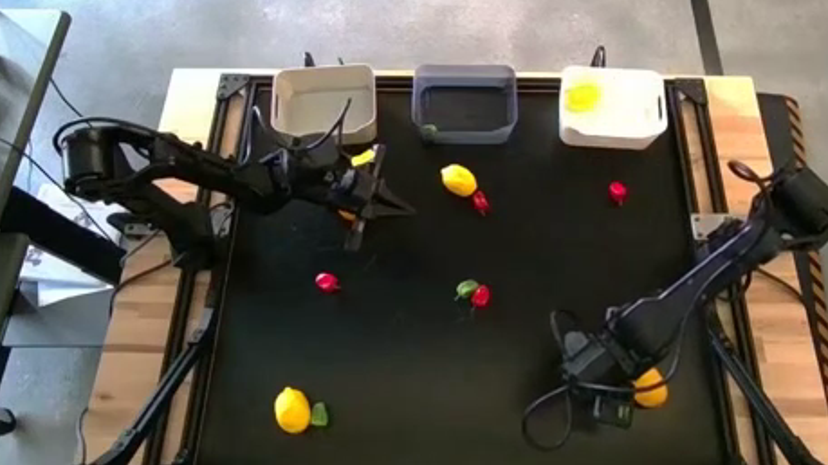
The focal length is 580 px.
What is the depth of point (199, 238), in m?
0.904
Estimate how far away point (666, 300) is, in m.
0.712
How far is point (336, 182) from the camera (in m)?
0.919
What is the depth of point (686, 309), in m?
0.700
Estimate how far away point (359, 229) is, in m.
0.907
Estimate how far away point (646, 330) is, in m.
0.720
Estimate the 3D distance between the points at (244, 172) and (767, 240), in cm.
69.5
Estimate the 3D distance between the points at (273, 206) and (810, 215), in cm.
72.4
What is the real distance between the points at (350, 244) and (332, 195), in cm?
8.3
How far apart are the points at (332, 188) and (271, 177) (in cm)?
9.5
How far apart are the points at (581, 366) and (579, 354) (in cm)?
2.2
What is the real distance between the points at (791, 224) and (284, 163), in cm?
70.4
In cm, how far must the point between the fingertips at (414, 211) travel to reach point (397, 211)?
3.2
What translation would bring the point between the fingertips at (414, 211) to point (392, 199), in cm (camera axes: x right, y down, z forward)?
-3.5, -2.2, -1.8
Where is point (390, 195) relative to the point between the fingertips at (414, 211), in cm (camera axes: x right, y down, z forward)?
-3.8, -2.8, -1.8
